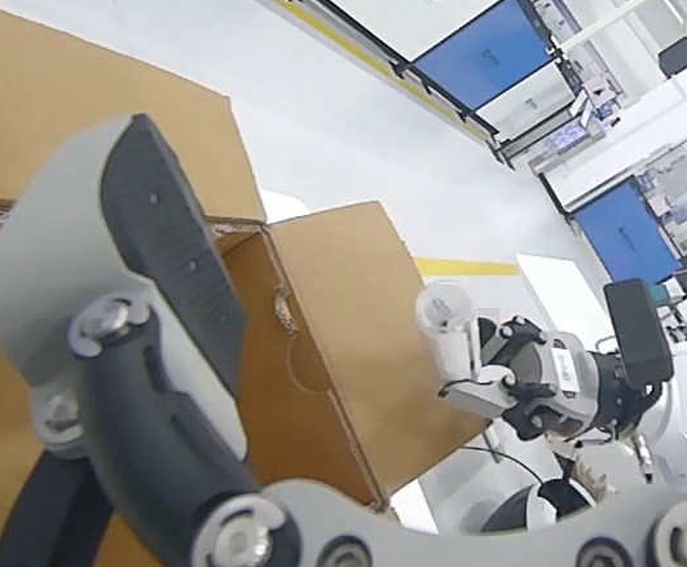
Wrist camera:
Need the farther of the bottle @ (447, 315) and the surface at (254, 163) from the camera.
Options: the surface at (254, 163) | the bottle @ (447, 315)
the surface at (254, 163)
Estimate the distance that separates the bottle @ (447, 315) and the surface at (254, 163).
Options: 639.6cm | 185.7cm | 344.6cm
185.7cm
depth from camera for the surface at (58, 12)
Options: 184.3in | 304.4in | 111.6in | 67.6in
67.6in
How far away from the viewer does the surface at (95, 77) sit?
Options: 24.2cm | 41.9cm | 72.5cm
41.9cm
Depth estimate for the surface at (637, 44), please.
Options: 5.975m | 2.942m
5.975m
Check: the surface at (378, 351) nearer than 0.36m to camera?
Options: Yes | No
No
